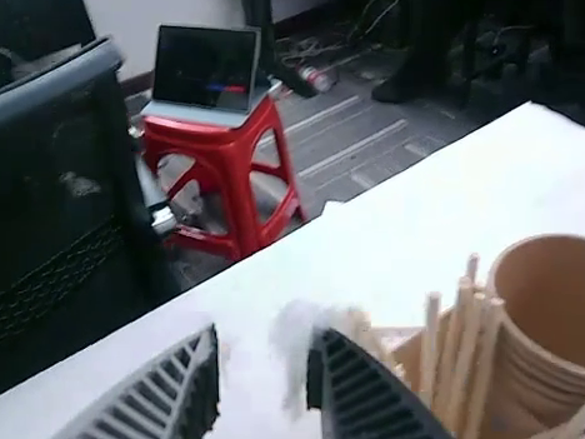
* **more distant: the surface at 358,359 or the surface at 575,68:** the surface at 575,68
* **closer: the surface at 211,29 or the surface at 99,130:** the surface at 99,130
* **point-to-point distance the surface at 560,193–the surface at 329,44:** 6 feet
